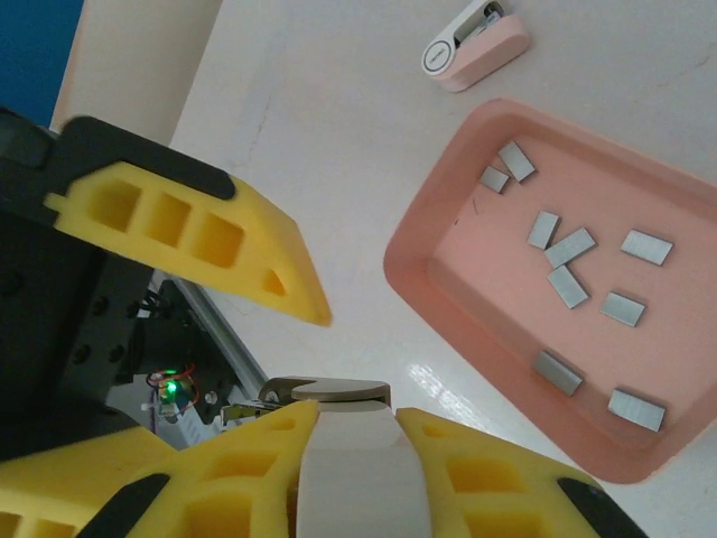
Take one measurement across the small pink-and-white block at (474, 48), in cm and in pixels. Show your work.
True size ≈ 4.3 cm
Edges: (450, 24), (496, 70)
Apparent size = √((496 − 450)² + (70 − 24)²) = 65 px
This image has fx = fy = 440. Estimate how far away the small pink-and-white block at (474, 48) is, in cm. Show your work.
Distance = focal length × true size / apparent size = 440 × 4.3 / 65 = 29.1 cm
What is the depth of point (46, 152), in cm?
9.4
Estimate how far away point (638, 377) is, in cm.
22.1
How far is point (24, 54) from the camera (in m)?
0.541
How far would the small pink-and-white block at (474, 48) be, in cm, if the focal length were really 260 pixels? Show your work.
Distance = focal length × true size / apparent size = 260 × 4.3 / 65 = 17.2 cm
